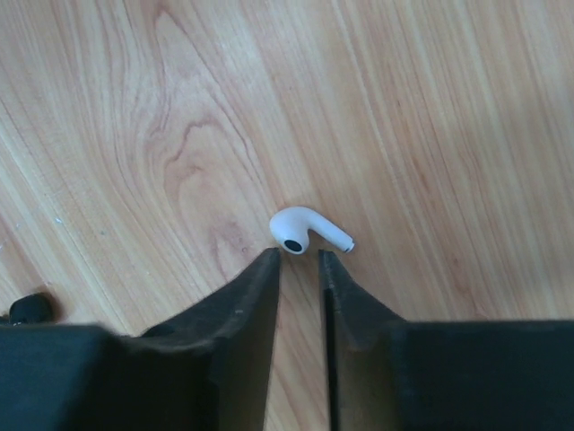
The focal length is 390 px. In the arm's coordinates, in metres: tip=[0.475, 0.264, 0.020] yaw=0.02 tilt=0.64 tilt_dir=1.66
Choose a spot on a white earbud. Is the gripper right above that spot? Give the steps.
White earbud: pixel (295, 219)
Where the gripper would land: (300, 256)
Offset right in the image ≈ -0.001 m
Offset up in the image ≈ 0.016 m
Image right, in the arm's axes = (cos(yaw), sin(yaw)) = (cos(0.02), sin(0.02)) = (1.000, 0.020)
Image up, in the arm's axes = (-sin(yaw), cos(yaw)) = (-0.020, 1.000)
Move = offset right × image right + offset up × image up = -0.001 × (1.000, 0.020) + 0.016 × (-0.020, 1.000) = (-0.001, 0.016) m
New position = tip + move = (0.475, 0.264) + (-0.001, 0.016) = (0.474, 0.280) m
Distance to move = √((-0.001)² + 0.016²) = 0.016 m
Lined up (within 0.02 m)? 0.016 < 0.02, so yes
